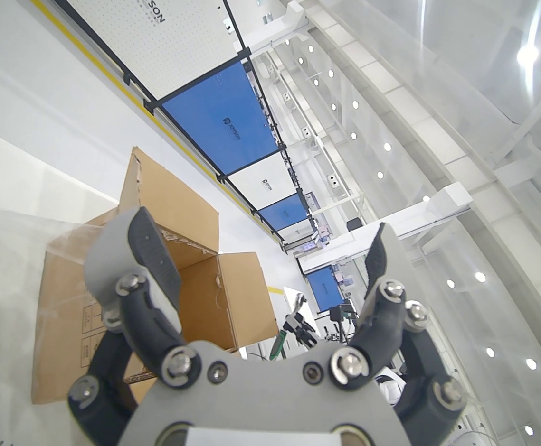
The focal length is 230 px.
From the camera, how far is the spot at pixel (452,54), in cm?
423.6cm.

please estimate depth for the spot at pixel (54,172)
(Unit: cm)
41.3cm.

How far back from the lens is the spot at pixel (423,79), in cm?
511.0cm.

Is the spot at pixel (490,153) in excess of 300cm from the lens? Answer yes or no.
Yes.

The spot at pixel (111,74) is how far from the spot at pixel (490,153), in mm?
6643mm.

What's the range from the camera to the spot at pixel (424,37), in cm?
456.2cm.

